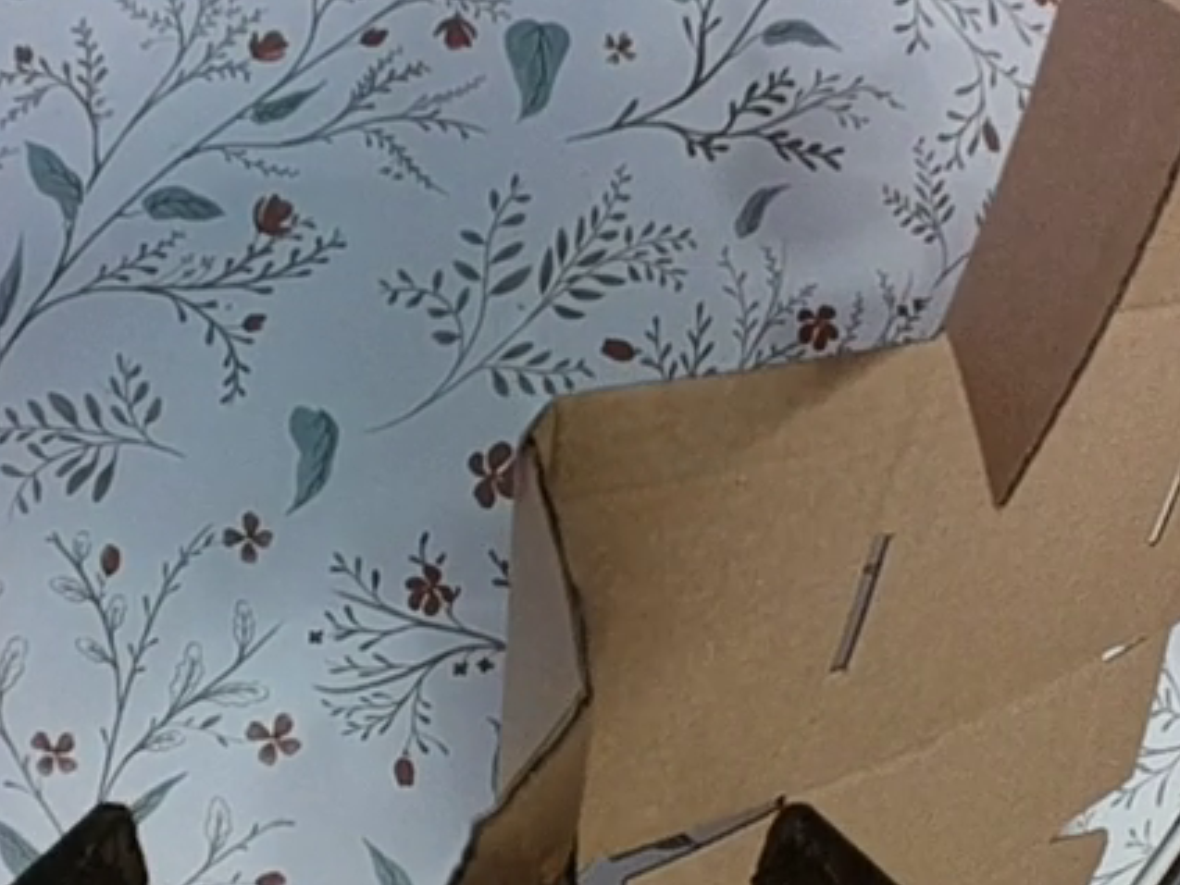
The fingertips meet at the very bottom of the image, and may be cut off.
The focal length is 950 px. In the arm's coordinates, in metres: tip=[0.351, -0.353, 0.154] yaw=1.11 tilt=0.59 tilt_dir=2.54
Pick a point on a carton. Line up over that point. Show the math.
Carton: pixel (875, 586)
Going straight down, the gripper lands at: (401, 662)
Error right in the image ~ 0.076 m
Error up in the image ~ 0.025 m
Image right, in the arm's axes = (cos(yaw), sin(yaw)) = (cos(1.11), sin(1.11)) = (0.445, 0.896)
Image up, in the arm's axes = (-sin(yaw), cos(yaw)) = (-0.896, 0.445)
Move = error right * image right + error up * image up = 0.076 * (0.445, 0.896) + 0.025 * (-0.896, 0.445) = (0.011, 0.079) m
New position = tip + move = (0.351, -0.353) + (0.011, 0.079) = (0.362, -0.274) m
Length of the move = sqrt(0.011**2 + 0.079**2) = 0.080 m
Already lined up (within 0.02 m)? 0.080 >= 0.02, so no
